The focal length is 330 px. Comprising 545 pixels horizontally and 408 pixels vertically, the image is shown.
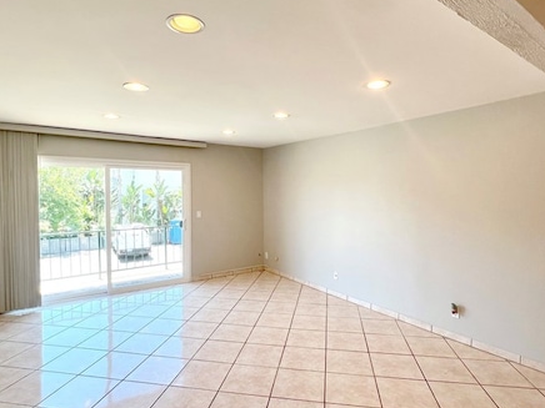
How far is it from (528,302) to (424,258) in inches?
36.5

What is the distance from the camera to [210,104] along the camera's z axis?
2.86 m

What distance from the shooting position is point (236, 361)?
2749 millimetres

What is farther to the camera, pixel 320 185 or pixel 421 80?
pixel 320 185

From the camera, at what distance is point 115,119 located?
11.5ft

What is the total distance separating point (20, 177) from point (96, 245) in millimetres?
1426

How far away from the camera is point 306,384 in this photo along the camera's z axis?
7.86 feet

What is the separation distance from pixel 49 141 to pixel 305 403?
13.6ft

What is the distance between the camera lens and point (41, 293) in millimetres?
4258

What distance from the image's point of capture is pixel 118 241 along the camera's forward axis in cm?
493

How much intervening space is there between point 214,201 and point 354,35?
13.6ft

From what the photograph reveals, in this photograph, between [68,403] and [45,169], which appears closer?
[68,403]

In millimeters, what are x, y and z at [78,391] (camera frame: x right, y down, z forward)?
(-1386, 1340, 2355)

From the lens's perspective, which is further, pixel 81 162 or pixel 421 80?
pixel 81 162

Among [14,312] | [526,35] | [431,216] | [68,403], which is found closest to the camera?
[526,35]

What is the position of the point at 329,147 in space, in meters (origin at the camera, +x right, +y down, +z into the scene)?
(0.79, -0.77, 4.48)

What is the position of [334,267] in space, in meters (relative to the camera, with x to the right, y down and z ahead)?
(0.86, 0.88, 4.50)

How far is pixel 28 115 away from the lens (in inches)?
132

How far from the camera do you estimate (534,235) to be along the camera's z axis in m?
2.56

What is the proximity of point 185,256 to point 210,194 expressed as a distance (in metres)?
1.08

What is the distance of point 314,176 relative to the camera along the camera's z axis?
4756 mm

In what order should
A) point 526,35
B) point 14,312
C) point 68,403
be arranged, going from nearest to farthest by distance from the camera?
point 526,35 → point 68,403 → point 14,312

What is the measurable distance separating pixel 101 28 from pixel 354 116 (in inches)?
96.0
